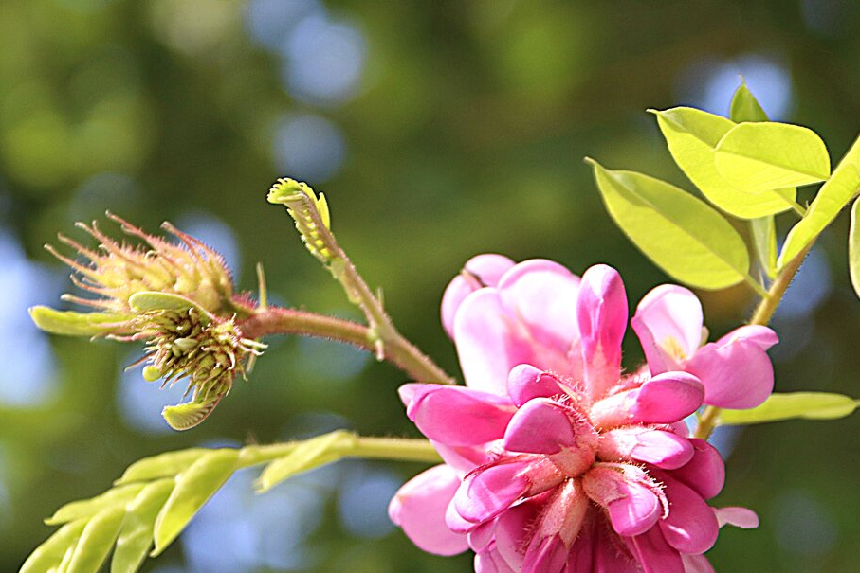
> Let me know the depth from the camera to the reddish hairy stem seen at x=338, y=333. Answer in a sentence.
The distance between the lens and the reddish hairy stem seen at x=338, y=333 is 0.28 m.
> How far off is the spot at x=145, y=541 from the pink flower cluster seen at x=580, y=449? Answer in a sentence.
From the pink flower cluster seen at x=580, y=449 to the spot at x=145, y=541 it is 0.08 m.
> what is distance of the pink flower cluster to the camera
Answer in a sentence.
The camera sees the pink flower cluster at a depth of 0.26 m.
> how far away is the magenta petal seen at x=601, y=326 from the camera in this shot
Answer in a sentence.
The distance between the lens and the magenta petal seen at x=601, y=326 is 0.27 m.
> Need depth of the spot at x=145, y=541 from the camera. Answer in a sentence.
The distance between the lens and the spot at x=145, y=541 is 0.29 m.
